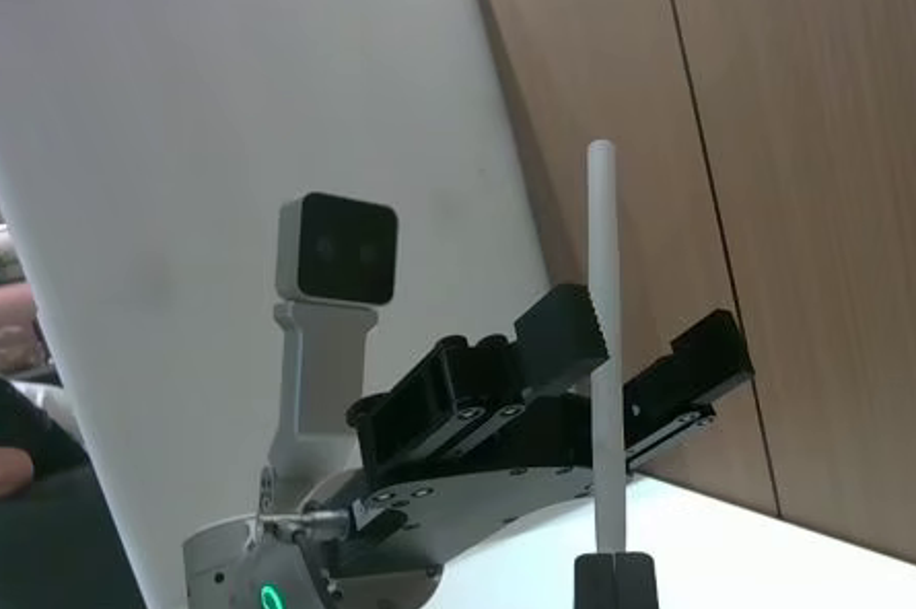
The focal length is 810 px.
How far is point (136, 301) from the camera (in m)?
0.786
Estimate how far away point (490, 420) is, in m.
0.185
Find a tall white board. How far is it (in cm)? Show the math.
Location: (208, 136)
Opposite edges: (27, 273), (500, 93)
Size in the image = √((500 − 27)² + (273 − 93)²) = 506 px
True size ≈ 51.9 cm
Distance = focal length × true size ÷ size in the image = 810 × 51.9 ÷ 506 = 83.1 cm
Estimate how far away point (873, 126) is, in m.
0.512
